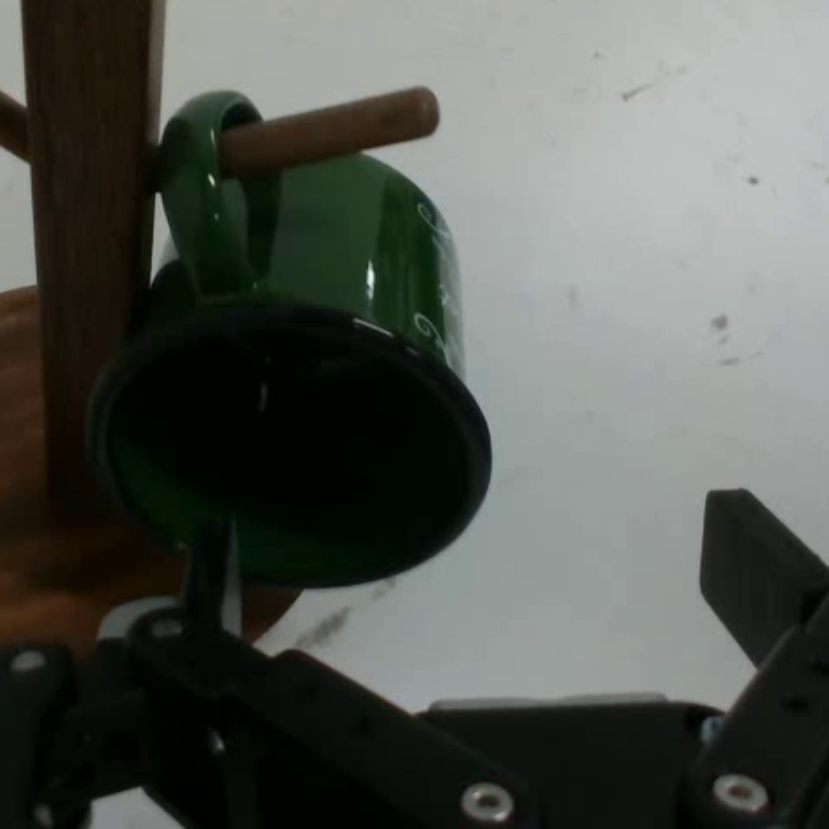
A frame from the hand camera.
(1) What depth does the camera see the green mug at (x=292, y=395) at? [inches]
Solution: 11.4 in.
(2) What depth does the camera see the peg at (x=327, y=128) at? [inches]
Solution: 7.9 in.
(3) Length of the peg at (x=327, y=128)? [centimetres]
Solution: 4.3 cm.
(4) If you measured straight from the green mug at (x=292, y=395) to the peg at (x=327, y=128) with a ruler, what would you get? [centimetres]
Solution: 10.3 cm.
